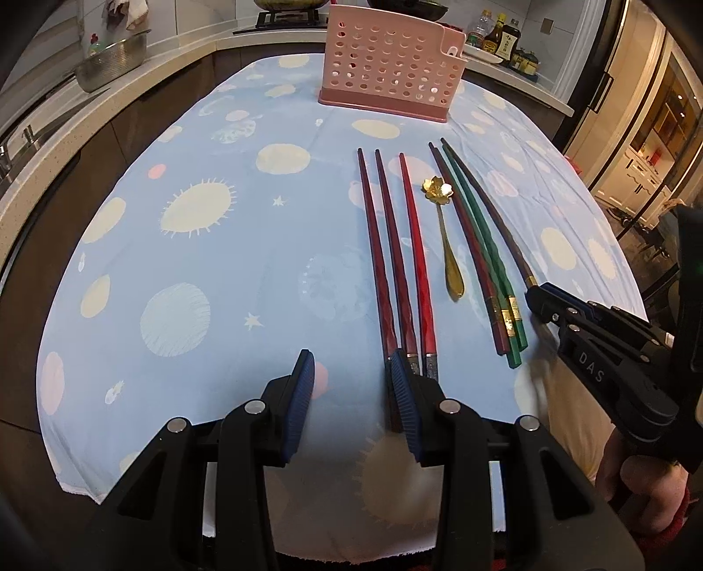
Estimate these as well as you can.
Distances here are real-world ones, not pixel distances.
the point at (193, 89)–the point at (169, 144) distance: 21 inches
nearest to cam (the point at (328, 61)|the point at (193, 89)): the point at (328, 61)
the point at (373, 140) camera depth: 10 inches
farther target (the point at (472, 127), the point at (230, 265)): the point at (472, 127)
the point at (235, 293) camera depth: 6 inches
